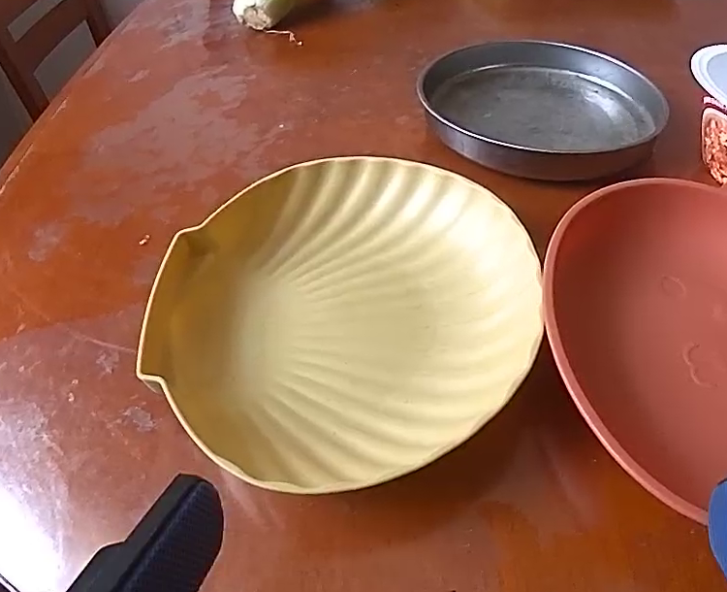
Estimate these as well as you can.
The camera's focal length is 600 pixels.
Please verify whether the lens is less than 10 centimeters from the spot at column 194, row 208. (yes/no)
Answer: No.
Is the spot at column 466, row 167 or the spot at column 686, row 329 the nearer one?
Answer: The spot at column 686, row 329.
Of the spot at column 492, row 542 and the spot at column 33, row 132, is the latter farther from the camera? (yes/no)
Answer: Yes.
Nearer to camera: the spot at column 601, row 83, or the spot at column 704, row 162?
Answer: The spot at column 704, row 162.
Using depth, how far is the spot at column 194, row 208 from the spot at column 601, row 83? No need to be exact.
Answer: 25 centimeters.
